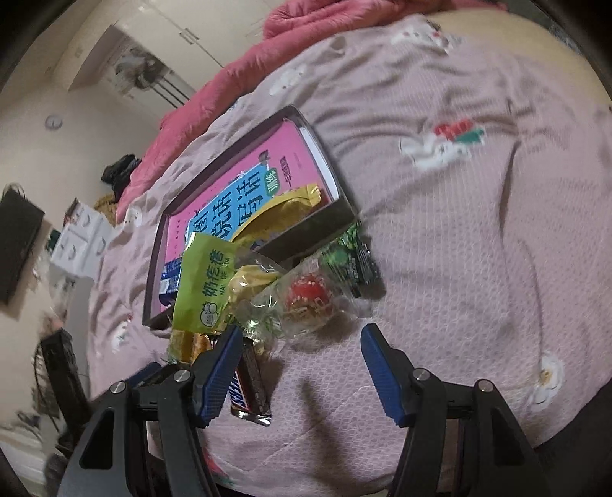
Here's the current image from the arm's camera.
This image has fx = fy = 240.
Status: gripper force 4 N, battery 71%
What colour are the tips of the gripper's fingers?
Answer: Blue
Is the point at (500, 216) farther from the camera than the point at (357, 104), or is it the other way around?
Answer: The point at (357, 104)
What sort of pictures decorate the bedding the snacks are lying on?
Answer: It has white figures scattered over it, one of them with red and green details.
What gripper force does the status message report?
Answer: 4 N
What's the depth of the red sweet at (309, 298) in this frame (inches)? Roughly is fine.
Answer: Approximately 5 inches
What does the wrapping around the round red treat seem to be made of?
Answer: Clear plastic
How far would I have to move to get from the green packet at (206, 283) to the red sweet at (309, 298) in a straight line (inches)? Roughly is fine.
Answer: Approximately 3 inches
The green packet at (206, 283) is how far from the camera (inches)? Roughly is fine.
Answer: Approximately 7 inches
